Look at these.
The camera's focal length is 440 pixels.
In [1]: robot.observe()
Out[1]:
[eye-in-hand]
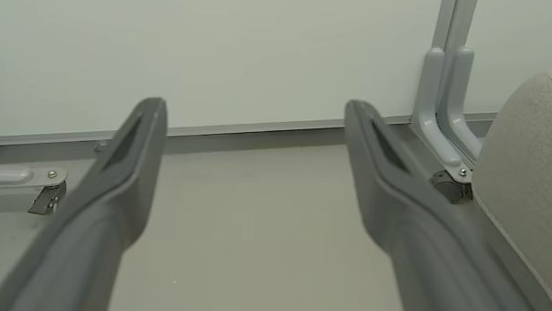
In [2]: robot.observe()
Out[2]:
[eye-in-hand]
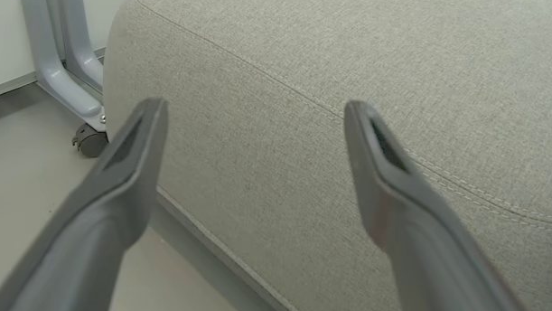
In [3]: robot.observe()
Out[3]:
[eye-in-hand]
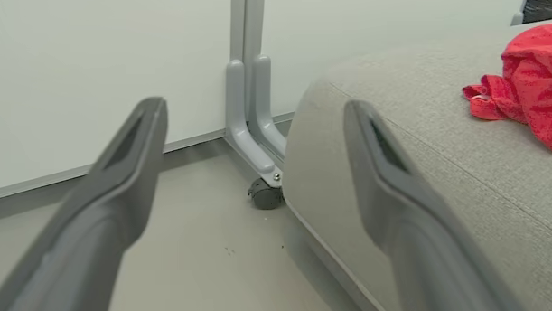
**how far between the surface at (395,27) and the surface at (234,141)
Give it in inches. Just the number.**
20.0

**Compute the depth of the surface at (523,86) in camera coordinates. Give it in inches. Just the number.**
18.1

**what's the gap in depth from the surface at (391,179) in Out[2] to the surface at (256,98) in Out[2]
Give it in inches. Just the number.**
12.0

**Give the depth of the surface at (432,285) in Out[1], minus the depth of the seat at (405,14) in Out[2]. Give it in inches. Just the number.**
-14.7

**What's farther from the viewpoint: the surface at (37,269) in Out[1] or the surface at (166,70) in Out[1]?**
surface at (166,70) in Out[1]

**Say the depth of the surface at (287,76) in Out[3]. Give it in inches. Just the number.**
38.2

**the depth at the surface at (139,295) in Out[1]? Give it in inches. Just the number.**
26.4

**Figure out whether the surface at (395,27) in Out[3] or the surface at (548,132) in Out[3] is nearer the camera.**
surface at (548,132) in Out[3]

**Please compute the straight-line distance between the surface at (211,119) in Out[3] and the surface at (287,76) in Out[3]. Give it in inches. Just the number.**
7.8

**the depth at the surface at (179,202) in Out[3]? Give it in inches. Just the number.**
34.1

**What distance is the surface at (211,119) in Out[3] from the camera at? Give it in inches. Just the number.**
36.1

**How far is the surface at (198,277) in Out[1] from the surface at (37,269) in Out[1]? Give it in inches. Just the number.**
26.2

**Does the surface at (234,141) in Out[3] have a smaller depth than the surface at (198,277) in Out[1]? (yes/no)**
No.

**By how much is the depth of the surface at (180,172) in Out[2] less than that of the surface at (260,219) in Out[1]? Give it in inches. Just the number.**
12.6

